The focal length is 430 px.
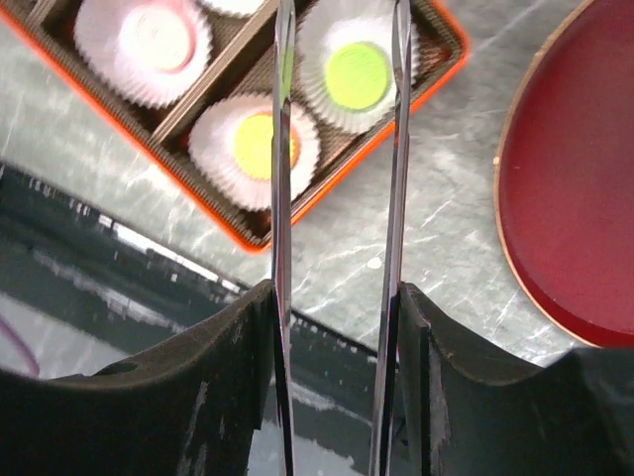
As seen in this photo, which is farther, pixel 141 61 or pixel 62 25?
pixel 141 61

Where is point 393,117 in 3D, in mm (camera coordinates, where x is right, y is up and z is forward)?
(50, 78, 273)

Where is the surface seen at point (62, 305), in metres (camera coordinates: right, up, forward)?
(-0.232, -0.062, 0.414)

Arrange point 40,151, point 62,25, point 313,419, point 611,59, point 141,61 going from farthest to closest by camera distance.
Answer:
1. point 313,419
2. point 40,151
3. point 141,61
4. point 62,25
5. point 611,59

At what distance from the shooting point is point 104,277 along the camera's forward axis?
0.40 meters

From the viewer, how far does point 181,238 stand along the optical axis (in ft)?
1.24

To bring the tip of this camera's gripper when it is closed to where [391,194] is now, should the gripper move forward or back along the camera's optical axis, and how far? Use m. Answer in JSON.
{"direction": "forward", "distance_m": 0.181}

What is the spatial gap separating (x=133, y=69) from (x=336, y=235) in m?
0.20

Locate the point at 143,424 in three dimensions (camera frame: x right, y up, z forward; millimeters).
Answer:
(-21, -23, 55)

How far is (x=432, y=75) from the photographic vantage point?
26.3cm

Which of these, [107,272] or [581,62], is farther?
[107,272]

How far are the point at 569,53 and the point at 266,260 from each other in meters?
0.28

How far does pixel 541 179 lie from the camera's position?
310 millimetres

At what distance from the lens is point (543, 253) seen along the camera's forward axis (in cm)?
32.7

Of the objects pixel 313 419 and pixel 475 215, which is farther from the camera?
pixel 313 419

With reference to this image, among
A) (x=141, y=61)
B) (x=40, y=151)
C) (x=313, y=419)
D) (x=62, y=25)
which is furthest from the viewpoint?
(x=313, y=419)

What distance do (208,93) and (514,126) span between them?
0.703ft

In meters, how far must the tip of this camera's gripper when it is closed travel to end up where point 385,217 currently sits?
0.20

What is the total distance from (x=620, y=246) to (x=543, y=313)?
81 millimetres

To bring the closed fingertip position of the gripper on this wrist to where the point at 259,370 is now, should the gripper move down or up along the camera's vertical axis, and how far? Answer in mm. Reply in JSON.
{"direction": "down", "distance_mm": 17}

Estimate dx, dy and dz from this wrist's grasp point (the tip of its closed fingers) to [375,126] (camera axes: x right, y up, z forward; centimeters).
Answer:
(3.2, 9.3, 13.9)

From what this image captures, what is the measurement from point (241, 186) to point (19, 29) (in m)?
0.17

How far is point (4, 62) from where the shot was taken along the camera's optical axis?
35.5 cm

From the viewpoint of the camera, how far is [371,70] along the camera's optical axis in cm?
29.8

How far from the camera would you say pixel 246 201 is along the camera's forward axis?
33.6 cm

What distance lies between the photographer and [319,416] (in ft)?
1.34
